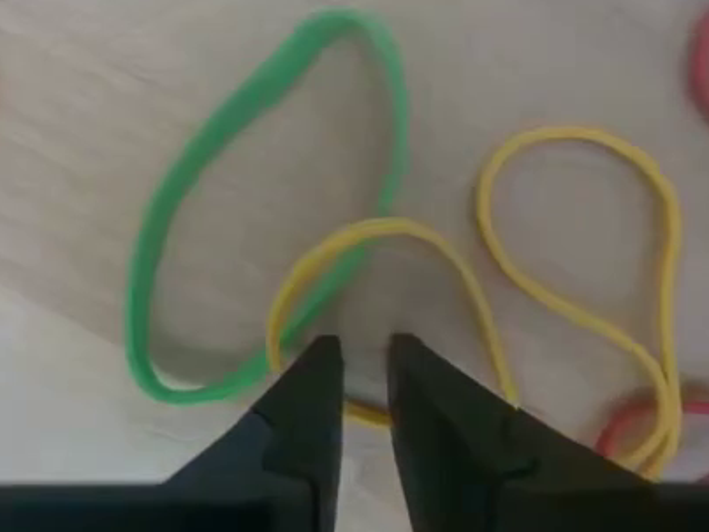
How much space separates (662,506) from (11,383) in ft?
0.348

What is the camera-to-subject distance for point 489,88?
9.1cm

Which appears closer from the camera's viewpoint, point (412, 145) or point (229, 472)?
point (229, 472)

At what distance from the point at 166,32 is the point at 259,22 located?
1.5cm

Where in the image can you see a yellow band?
(375, 229)

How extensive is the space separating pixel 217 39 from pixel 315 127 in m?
0.020

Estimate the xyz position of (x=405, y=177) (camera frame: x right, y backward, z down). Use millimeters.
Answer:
(8, -95, -15)

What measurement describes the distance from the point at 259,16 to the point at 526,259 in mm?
59

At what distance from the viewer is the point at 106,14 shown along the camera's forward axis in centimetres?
8.6

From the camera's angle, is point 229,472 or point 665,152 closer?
point 229,472

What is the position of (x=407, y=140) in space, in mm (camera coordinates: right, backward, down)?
(8, -93, -20)

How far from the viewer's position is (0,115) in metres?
0.090

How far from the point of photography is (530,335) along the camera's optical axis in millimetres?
103

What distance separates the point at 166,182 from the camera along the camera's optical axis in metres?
0.094

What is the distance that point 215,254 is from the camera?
0.319 ft

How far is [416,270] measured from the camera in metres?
0.099

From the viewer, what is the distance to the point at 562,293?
0.332 feet
